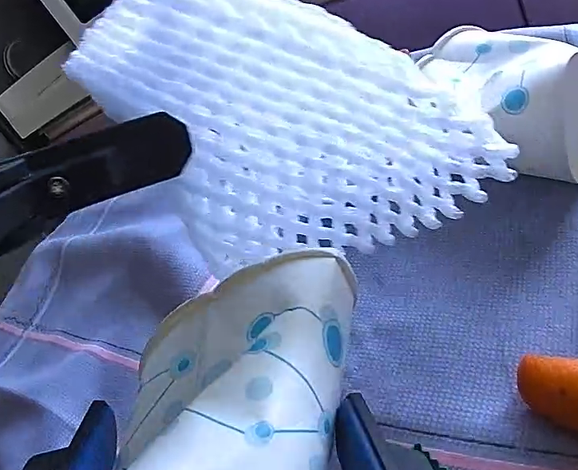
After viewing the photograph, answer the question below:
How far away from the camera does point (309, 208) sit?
0.436 feet

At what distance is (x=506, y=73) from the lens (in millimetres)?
178

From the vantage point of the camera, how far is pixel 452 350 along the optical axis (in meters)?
0.157

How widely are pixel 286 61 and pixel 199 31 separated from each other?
0.080ft

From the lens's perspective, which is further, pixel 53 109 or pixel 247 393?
pixel 53 109

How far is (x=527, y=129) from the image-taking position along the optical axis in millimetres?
167

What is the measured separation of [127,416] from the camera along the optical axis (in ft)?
0.653

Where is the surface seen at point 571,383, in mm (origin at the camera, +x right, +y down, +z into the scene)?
(78, 37, 112)

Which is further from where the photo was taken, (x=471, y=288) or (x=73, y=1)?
(x=73, y=1)

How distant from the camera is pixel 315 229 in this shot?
0.441 ft

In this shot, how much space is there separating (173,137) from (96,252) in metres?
0.222

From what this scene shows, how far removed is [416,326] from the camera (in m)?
0.171

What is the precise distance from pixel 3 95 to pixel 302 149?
792mm

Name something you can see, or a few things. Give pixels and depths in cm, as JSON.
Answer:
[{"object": "crushed paper cup", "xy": [236, 440], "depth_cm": 9.2}]

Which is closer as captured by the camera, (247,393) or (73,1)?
(247,393)

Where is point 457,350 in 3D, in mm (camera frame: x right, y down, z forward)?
(58, 37, 156)

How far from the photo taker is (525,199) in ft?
0.619

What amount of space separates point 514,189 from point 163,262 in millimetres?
181
